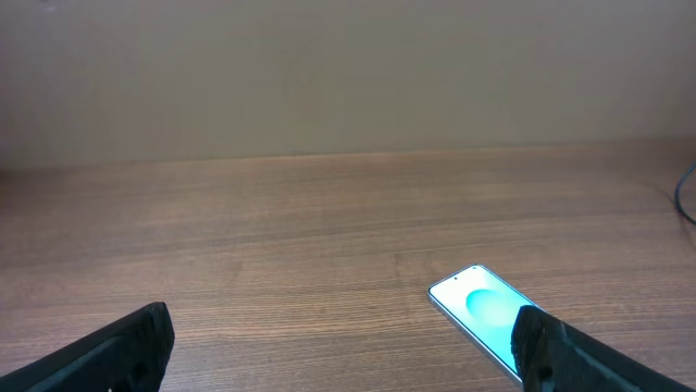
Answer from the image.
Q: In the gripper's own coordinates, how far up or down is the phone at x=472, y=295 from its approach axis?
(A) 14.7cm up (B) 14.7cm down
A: (B)
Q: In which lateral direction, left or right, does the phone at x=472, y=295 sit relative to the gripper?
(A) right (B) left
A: (A)
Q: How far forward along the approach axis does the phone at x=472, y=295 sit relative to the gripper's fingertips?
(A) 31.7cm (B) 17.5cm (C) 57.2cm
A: (B)
